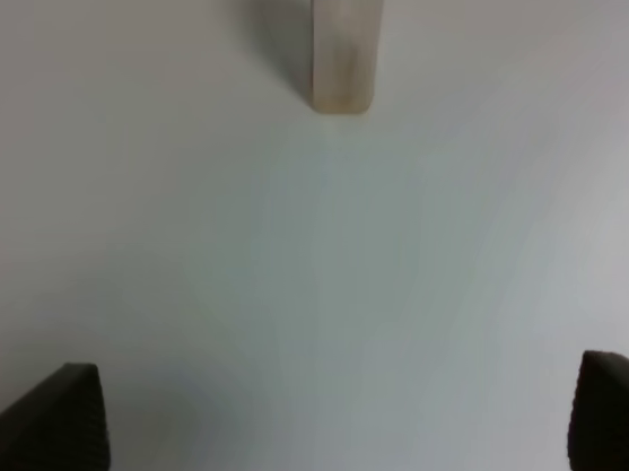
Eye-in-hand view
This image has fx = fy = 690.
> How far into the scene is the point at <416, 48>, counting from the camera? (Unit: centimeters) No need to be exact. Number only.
47
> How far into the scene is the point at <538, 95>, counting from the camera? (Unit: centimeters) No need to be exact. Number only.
45
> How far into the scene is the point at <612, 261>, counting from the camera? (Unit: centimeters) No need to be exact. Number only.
38
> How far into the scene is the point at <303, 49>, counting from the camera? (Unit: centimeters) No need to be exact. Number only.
46
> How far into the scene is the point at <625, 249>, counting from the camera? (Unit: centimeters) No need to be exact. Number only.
39
